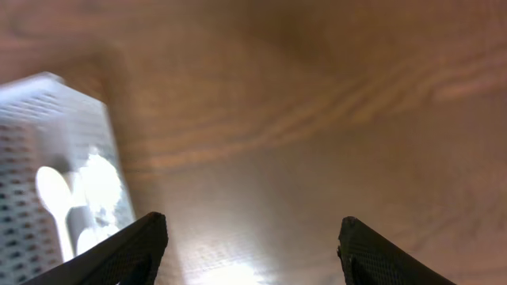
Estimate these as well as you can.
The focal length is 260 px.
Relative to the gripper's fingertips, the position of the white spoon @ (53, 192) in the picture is higher.
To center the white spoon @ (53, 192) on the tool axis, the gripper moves 10 inches to the left and 5 inches down.
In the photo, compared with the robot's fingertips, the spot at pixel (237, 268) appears lower.
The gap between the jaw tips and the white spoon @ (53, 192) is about 14 inches.
